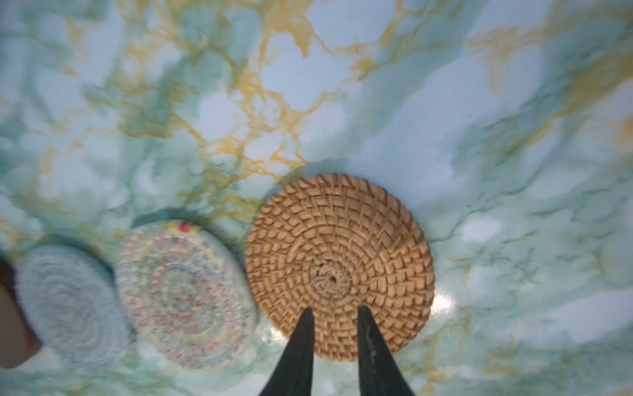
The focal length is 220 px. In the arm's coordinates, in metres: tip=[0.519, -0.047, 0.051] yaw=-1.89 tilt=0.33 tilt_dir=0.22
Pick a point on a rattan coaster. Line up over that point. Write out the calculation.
Rattan coaster: pixel (337, 248)
Going straight down, the gripper lands at: (329, 319)
Offset right in the image ≈ 0.000 m
Offset up in the image ≈ 0.020 m
Image right, in the arm's axes = (cos(yaw), sin(yaw)) = (cos(-1.89), sin(-1.89)) = (-0.314, -0.949)
Image up, in the arm's axes = (-sin(yaw), cos(yaw)) = (0.949, -0.314)
Move = offset right · image right + offset up · image up = 0.000 · (-0.314, -0.949) + 0.020 · (0.949, -0.314) = (0.019, -0.006) m
Target = tip + move = (0.519, -0.047) + (0.019, -0.006) = (0.538, -0.053) m
Length of the move = √(0.019² + (-0.006)²) = 0.01992 m
Lined up before the move (within 0.02 m)? 0.01992 < 0.02, so yes
